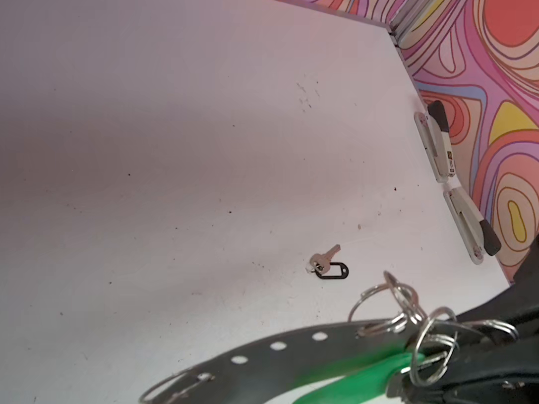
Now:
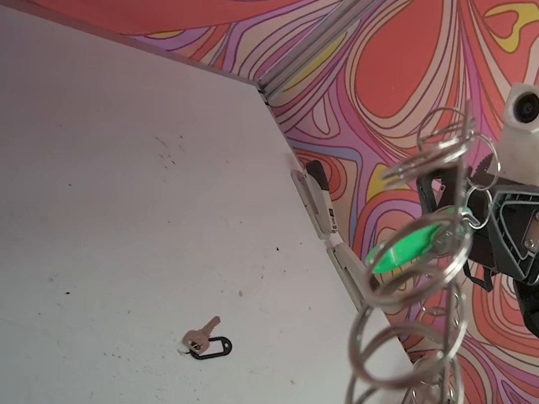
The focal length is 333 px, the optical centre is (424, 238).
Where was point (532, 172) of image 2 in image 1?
moved
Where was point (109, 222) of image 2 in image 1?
[260, 157]
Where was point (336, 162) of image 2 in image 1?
[460, 102]
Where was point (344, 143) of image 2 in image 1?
[469, 80]
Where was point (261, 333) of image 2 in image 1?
[374, 264]
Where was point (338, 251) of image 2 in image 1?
[455, 195]
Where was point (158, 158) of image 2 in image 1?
[298, 102]
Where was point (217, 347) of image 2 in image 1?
[336, 270]
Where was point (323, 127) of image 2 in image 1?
[448, 65]
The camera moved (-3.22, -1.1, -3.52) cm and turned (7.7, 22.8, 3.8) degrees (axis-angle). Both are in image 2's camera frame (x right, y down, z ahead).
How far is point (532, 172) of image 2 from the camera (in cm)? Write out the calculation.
In image 1: it moved, so can't triangulate
Depth ≈ 28.0 cm
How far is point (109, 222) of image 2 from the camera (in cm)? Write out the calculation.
In image 1: (260, 157)
Lens distortion: small
With the camera's turn undone = (260, 157) rotated by (-7.7, -22.8, -3.8) degrees = (43, 203)
Disparity in x = 43 − 109 = -66 px
Pixels from centre = 43 − 424 = -381 px
Depth = (focal length × move right − pixels from centre × move ahead) / disparity = (333 × (-3.22) − (-381) × (-3.52)) / (-66) = (-1072.26 − 1341.12) / (-66) = -2413.38 / (-66) = 36.6 cm
